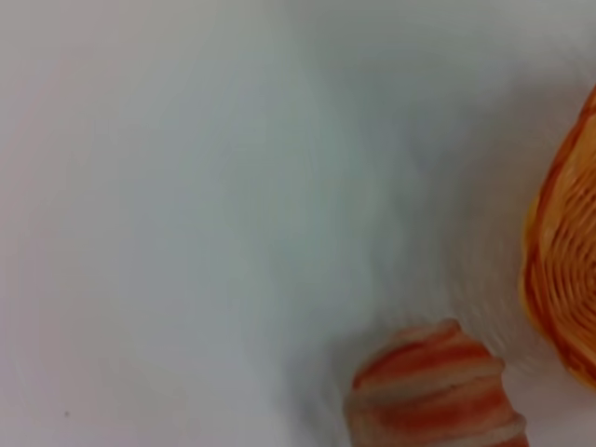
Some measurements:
Question: Estimate depth: point (x=59, y=223). Roughly is fine. Use a full sentence.
Answer: From the viewpoint of this photo, point (x=59, y=223) is 218 millimetres away.

Question: How much more remote from the camera is point (x=565, y=228) than point (x=18, y=215)? Roughly is fine. Use a full sentence.
Answer: The camera's distance to point (x=565, y=228) is greater than its distance to point (x=18, y=215) by 37 millimetres.

Question: How far away does point (x=357, y=30) sit from the point where this was shot? Roughly is fine. Tell me briefly.
Answer: The distance between the lens and point (x=357, y=30) is 269 millimetres.

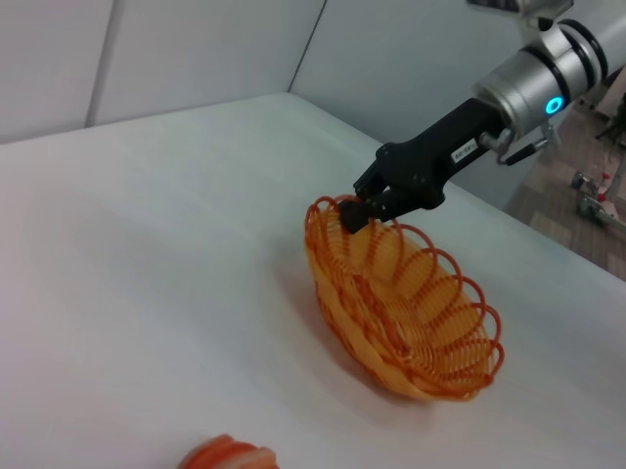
Question: Estimate depth: point (x=376, y=107). Roughly is fine. Use a full sentence.
Answer: From the viewpoint of this photo, point (x=376, y=107) is 843 millimetres away.

Question: How much more remote from the camera is point (x=256, y=26) than point (x=267, y=265)? Roughly is fine. Use a full sentence.
Answer: The camera's distance to point (x=256, y=26) is greater than its distance to point (x=267, y=265) by 225 millimetres.

Question: How far away does point (x=113, y=186) sit from the point where this was shot? Roughly is fine. Tell me briefly.
Answer: The distance between the lens and point (x=113, y=186) is 438 millimetres.

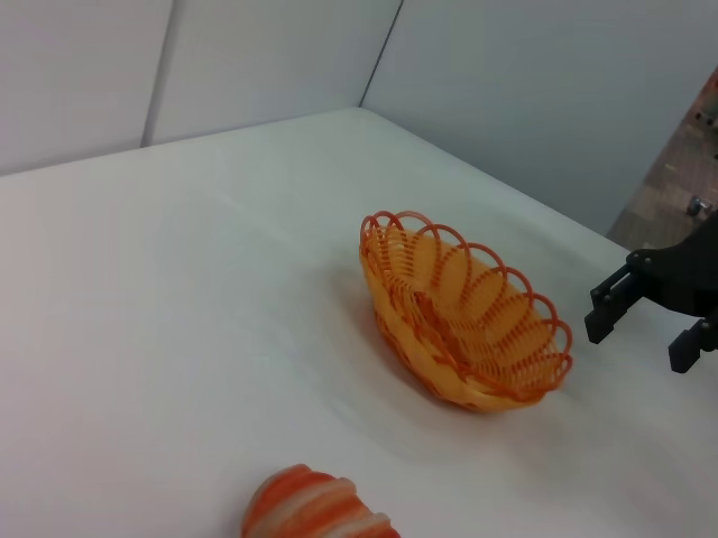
Question: Estimate depth: point (x=74, y=96). Roughly is fine. Use a full sentence.
Answer: From the viewpoint of this photo, point (x=74, y=96) is 448 millimetres away.

Question: How far away does point (x=465, y=178) sit from the point where this was shot? Roughly is fine. Tell me briefly.
Answer: The distance between the lens and point (x=465, y=178) is 766 millimetres.

